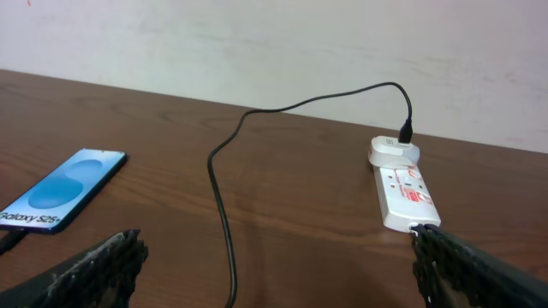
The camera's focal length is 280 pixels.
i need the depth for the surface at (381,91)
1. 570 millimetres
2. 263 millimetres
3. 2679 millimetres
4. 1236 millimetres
1
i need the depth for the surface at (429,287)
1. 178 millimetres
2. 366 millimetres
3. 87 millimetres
3
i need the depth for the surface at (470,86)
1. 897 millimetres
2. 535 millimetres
2
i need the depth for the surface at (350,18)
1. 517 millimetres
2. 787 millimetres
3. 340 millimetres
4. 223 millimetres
1
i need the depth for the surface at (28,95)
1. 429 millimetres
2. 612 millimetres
2
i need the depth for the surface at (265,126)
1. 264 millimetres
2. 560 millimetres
2
